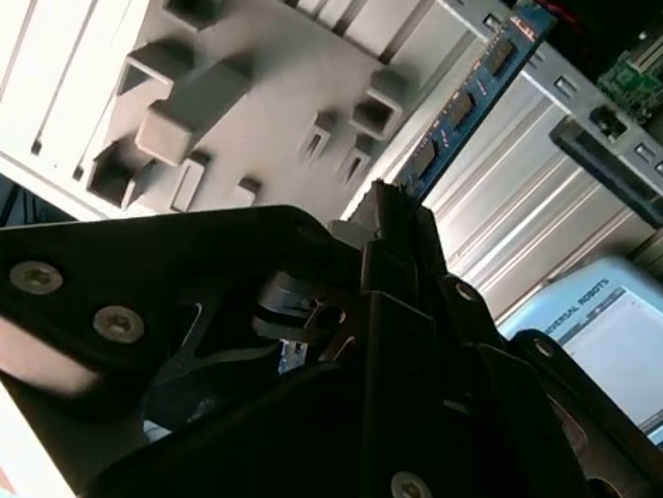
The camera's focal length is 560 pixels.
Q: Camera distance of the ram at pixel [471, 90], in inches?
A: about 6.2 inches
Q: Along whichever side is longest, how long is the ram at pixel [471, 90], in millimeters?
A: about 60 millimeters
